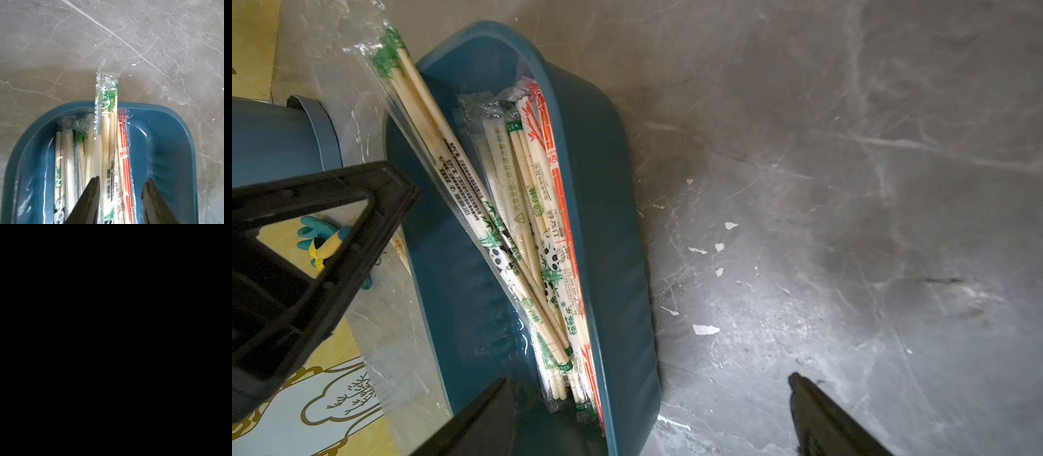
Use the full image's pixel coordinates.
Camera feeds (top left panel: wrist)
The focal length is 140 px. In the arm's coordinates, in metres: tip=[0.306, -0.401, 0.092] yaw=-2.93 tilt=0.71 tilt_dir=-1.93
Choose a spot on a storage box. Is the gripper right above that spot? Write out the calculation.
Storage box: pixel (173, 123)
Where the gripper would land: (96, 164)
Error right in the picture ~ 0.072 m
Error up in the picture ~ 0.040 m
Picture right, in the arm's axes = (cos(yaw), sin(yaw)) = (cos(-2.93), sin(-2.93)) = (-0.978, -0.210)
Picture up, in the arm's axes = (-sin(yaw), cos(yaw)) = (0.210, -0.978)
Move = error right * picture right + error up * picture up = 0.072 * (-0.978, -0.210) + 0.040 * (0.210, -0.978) = (-0.062, -0.054) m
Goal = tip + move = (0.306, -0.401) + (-0.062, -0.054) = (0.244, -0.455) m
Distance to move = sqrt((-0.062)**2 + (-0.054)**2) = 0.082 m
Lined up (within 0.02 m)? 0.082 >= 0.02, so no
